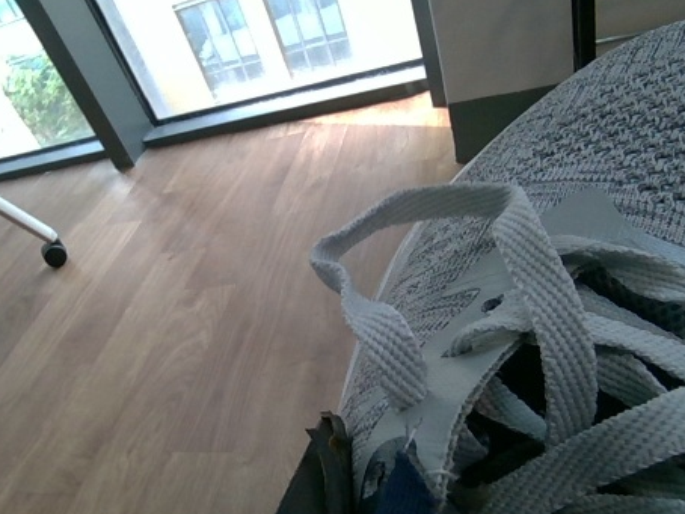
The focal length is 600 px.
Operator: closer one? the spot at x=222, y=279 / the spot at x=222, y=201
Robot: the spot at x=222, y=279
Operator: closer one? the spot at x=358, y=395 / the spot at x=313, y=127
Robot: the spot at x=358, y=395
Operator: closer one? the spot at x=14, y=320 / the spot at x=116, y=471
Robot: the spot at x=116, y=471
